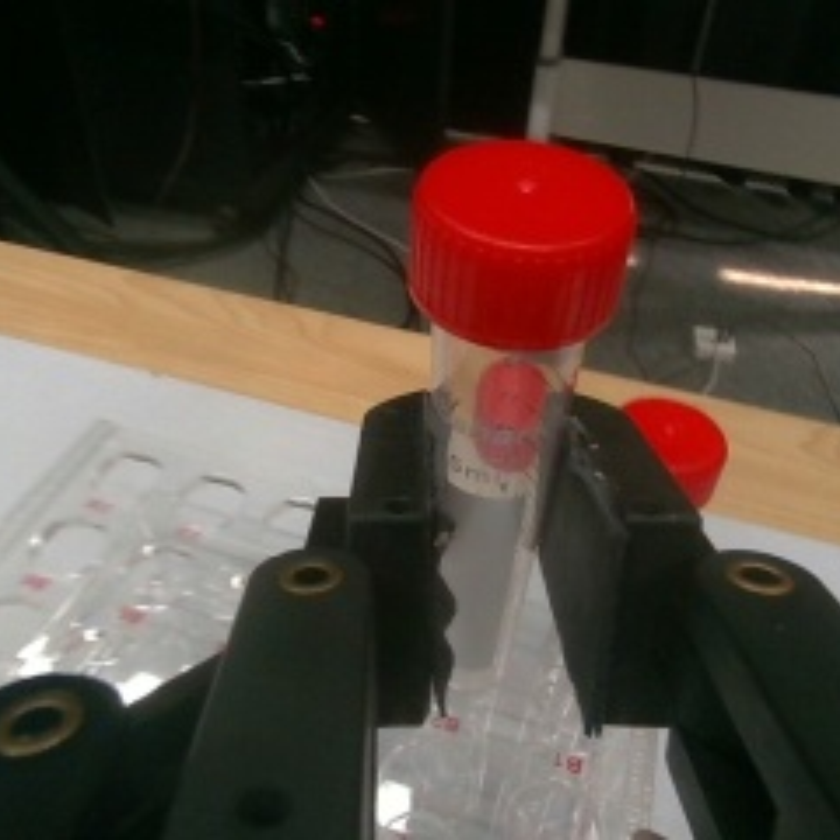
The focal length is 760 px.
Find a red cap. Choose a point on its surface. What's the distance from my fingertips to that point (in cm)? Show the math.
Where the fingertips would meet: pixel (475, 463), depth ≈ 11.2 cm
Red cap: pixel (523, 208), depth ≈ 5.7 cm
Forward = object depth − fingertip depth = 5.7 − 11.2 = -5.5 cm
Right of the fingertips ≈ -0.1 cm
Down from the fingertips ≈ -2.2 cm
Total distance = √(forward² + right² + down²) = √((-5.5)² + (-0.1)² + (-2.2)²) = 5.9 cm
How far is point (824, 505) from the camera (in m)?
0.319
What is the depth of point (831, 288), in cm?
157.7
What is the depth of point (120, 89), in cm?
133.8
